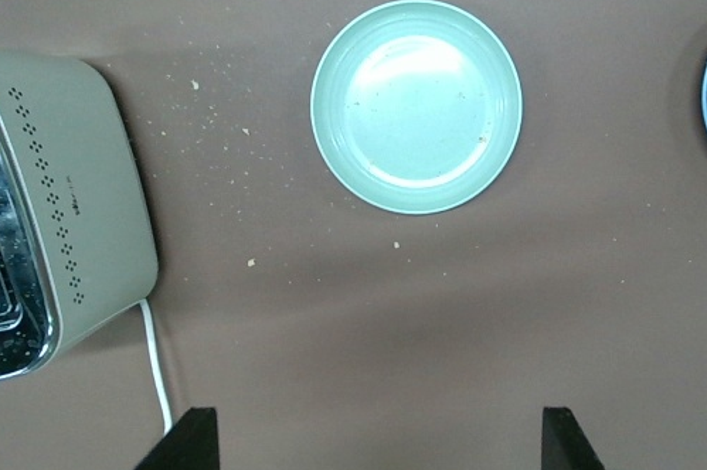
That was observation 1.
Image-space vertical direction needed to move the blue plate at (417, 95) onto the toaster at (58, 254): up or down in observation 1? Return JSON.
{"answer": "down"}

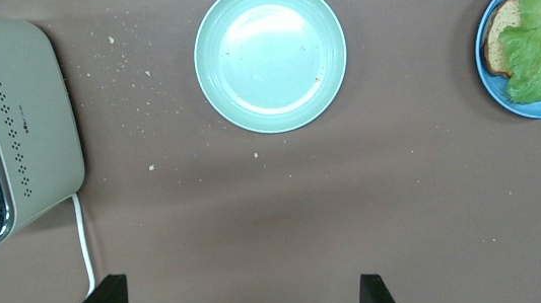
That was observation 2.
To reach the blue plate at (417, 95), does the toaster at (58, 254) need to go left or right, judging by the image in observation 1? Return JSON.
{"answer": "right"}

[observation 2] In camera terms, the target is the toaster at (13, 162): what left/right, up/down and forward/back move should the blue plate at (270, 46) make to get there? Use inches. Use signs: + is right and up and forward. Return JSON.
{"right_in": -10.5, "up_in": -5.8, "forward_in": -4.9}

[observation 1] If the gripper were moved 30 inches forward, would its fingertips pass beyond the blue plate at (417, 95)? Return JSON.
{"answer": true}

